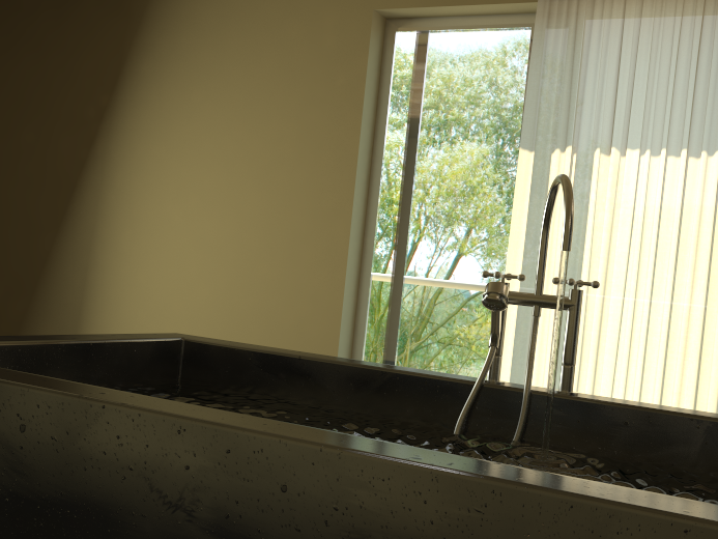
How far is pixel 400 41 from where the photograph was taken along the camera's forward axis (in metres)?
4.80

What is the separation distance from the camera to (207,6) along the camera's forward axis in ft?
16.9

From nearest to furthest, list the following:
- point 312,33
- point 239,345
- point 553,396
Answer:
1. point 553,396
2. point 239,345
3. point 312,33

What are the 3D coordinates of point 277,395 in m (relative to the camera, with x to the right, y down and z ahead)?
(-0.20, 0.31, 2.26)

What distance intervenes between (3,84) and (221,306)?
2.19 m

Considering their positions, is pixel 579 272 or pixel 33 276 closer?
pixel 579 272

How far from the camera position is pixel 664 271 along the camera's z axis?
3958mm

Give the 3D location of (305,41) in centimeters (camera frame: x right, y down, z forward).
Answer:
(-28, -120, 485)

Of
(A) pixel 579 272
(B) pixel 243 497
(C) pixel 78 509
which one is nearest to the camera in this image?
(B) pixel 243 497

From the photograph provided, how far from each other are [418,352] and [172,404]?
3441 mm

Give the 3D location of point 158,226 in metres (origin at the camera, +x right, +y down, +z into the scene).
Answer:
(-1.15, -0.24, 5.21)

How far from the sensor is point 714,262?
12.7ft

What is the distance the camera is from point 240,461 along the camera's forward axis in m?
1.15

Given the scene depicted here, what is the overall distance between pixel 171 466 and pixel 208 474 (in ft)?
0.20

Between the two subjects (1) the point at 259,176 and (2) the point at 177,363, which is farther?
(1) the point at 259,176

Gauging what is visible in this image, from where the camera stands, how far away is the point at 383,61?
4822mm

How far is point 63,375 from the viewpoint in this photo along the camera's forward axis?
2009mm

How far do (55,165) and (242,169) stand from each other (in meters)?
1.37

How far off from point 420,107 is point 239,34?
111cm

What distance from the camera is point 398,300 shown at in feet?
15.5

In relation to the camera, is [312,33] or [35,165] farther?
[35,165]

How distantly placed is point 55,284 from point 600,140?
3.30m

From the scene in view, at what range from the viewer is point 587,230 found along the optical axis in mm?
4126
